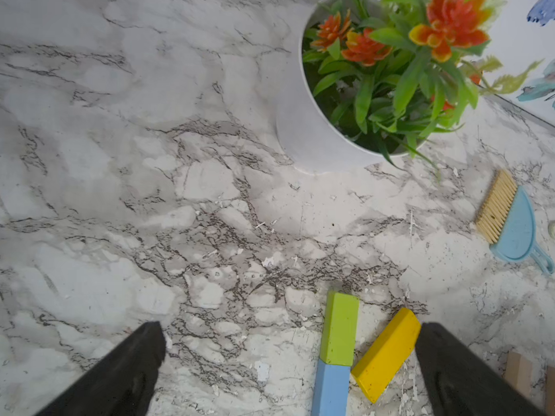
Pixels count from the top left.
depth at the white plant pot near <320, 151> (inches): 8.6
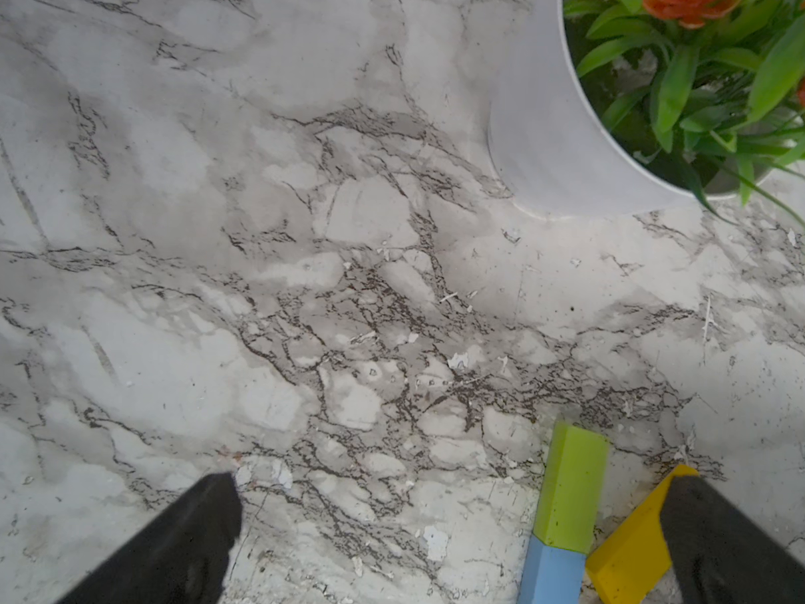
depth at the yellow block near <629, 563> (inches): 10.2
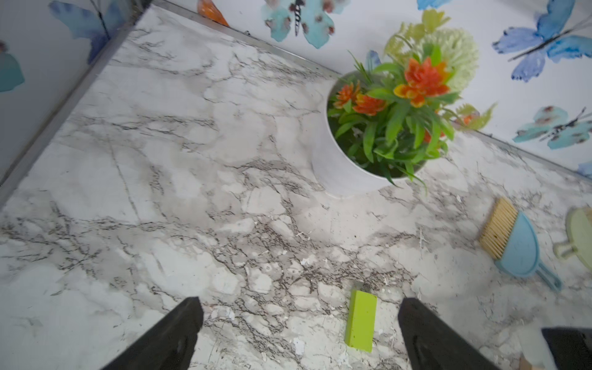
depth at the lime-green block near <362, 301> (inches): 10.5
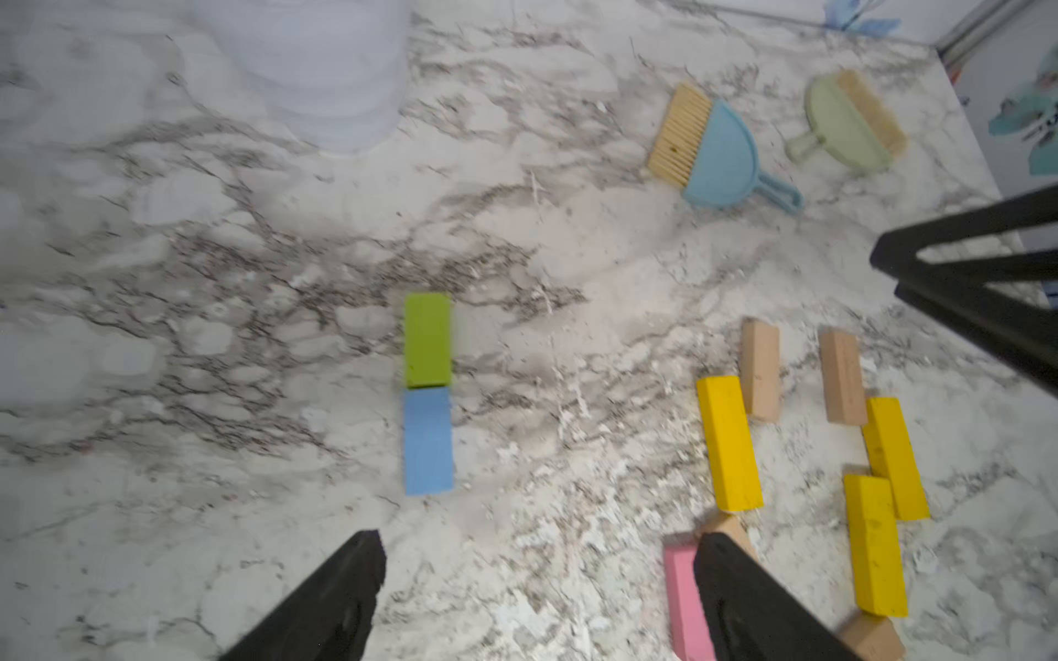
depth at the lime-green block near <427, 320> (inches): 9.9
